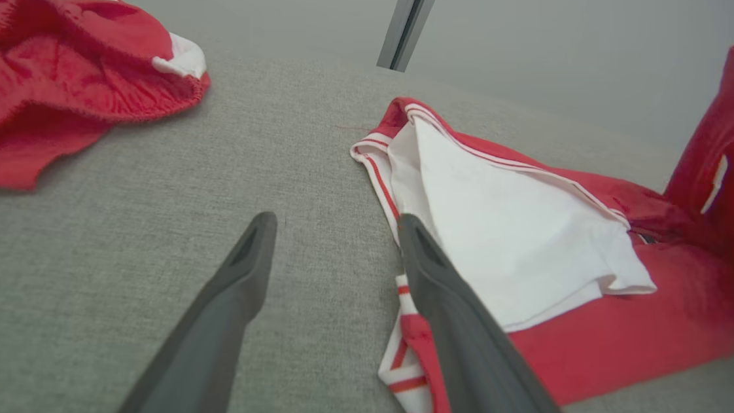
- Give me the range from the camera to point <145, 112>.
- 0.18 metres
- How far does point <523, 267> lie from the point of view of this shot?
- 0.17 metres
- Tell me: point <389, 364> or point <547, 320>, which is nearer the camera?
- point <389, 364>
- What is the depth value of point <89, 36>?
- 0.16 metres
- please estimate depth for point <625, 131>
- 0.80 metres
- i need the depth for point <161, 88>
- 0.19 metres
